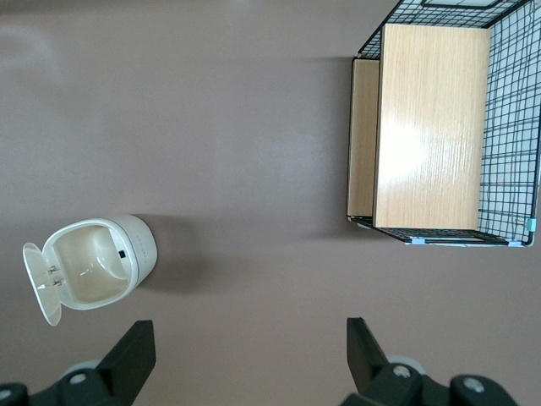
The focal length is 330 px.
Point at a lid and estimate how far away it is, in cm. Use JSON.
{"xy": [42, 279], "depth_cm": 39.6}
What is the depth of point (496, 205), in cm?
44.1
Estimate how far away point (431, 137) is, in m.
0.46
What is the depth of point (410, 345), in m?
0.65
